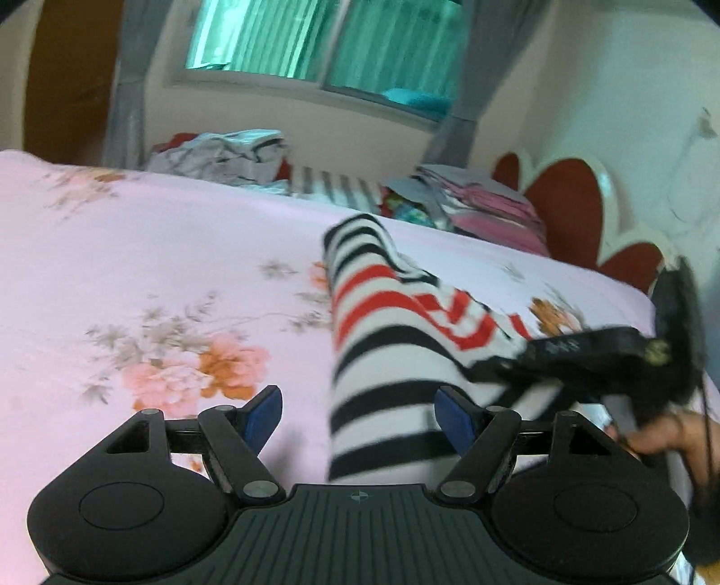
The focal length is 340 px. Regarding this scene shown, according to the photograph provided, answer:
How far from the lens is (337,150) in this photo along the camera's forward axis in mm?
1727

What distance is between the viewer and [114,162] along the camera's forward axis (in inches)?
52.85

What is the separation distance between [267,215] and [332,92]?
4.916ft

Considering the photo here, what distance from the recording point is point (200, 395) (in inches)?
9.29

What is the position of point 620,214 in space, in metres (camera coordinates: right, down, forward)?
(1.081, -0.415, 1.065)

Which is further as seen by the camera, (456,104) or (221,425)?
(456,104)

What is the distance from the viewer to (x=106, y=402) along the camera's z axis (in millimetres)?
191

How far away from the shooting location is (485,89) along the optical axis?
154.2 cm

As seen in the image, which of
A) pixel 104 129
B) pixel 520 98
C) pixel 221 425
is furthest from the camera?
pixel 520 98

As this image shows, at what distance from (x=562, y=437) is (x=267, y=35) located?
214.5 cm

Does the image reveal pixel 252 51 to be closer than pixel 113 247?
No

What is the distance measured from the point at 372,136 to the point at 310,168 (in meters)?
0.40

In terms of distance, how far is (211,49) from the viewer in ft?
4.41

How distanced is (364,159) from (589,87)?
1369 mm

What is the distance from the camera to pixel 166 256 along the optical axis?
0.35m

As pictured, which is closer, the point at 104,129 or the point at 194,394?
the point at 194,394

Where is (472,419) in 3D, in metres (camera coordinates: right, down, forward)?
(0.037, 0.036, 0.108)

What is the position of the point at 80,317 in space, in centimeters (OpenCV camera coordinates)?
(-26.4, 0.4, 23.2)

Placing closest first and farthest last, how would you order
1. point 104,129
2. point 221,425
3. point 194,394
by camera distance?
point 221,425 < point 194,394 < point 104,129

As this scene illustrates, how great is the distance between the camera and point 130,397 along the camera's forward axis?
205 mm

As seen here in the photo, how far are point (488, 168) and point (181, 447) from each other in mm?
2213

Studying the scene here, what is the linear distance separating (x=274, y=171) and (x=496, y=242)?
950 mm

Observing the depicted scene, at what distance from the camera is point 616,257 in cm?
101.8
